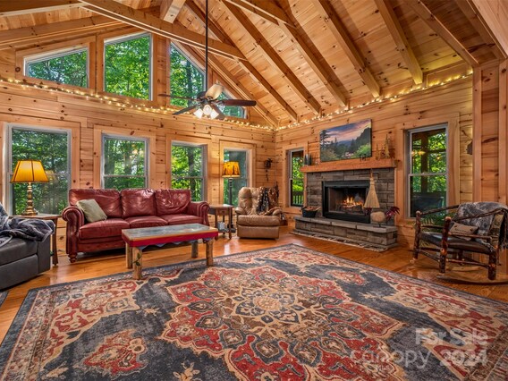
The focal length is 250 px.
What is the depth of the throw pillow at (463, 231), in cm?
289.6
